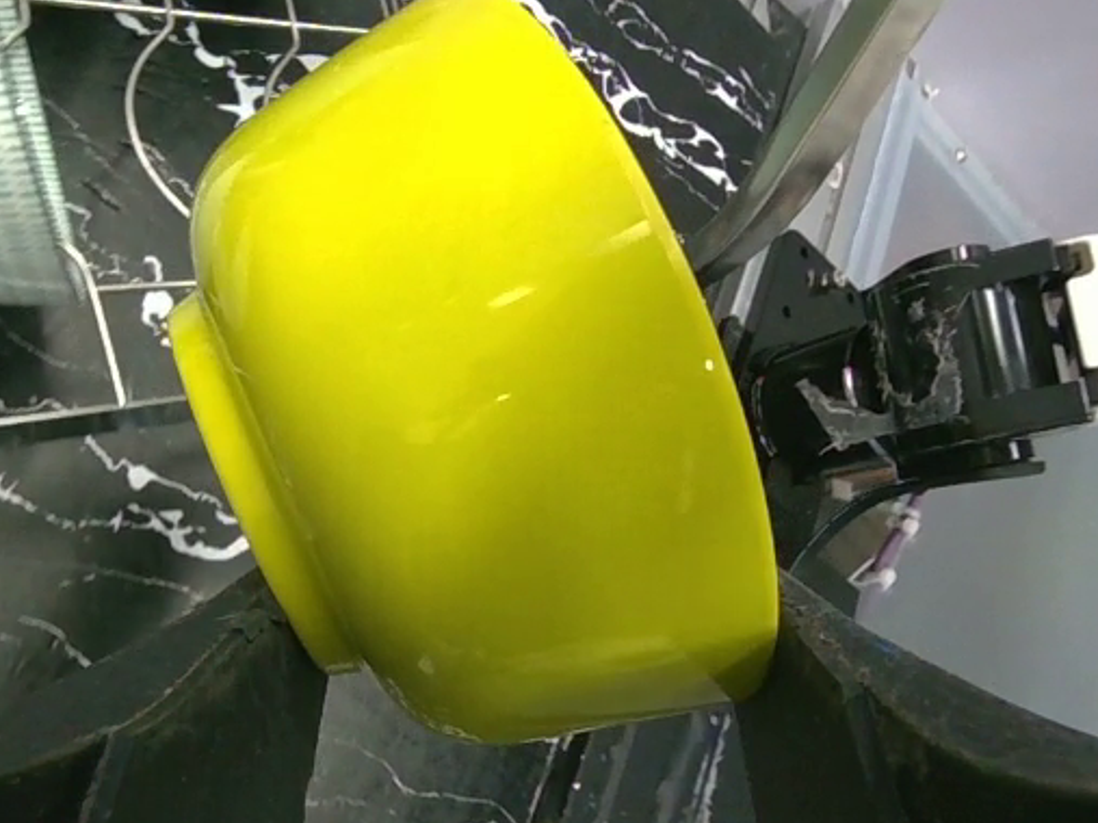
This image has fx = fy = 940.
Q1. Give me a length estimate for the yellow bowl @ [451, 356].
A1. At full length, the yellow bowl @ [451, 356] measures close to 3 inches.

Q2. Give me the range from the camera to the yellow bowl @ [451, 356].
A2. The yellow bowl @ [451, 356] has a depth from the camera of 4 inches.

